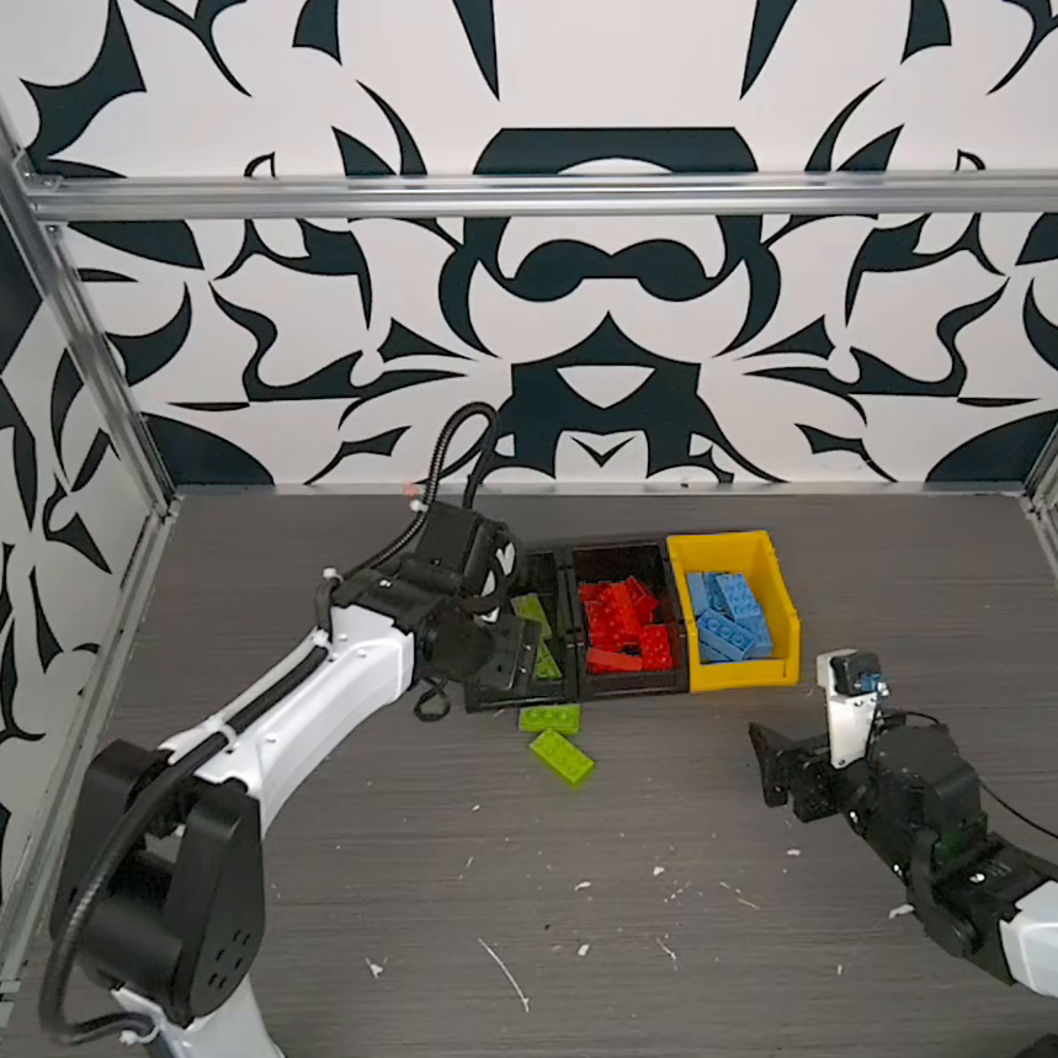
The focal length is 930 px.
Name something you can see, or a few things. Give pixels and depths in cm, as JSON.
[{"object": "red lego cluster", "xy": [625, 633], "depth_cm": 104.5}, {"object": "blue lego", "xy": [734, 625], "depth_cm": 105.1}, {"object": "yellow bin", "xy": [749, 554], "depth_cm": 110.7}]
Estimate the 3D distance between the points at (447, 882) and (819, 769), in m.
0.376
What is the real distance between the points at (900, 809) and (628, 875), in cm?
32.6
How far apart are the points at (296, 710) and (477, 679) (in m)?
0.286
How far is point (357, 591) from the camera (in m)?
0.648
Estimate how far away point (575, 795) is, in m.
0.965
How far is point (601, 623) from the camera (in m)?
1.068
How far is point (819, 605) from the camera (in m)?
1.126
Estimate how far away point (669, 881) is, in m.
0.906
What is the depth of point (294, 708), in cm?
53.9
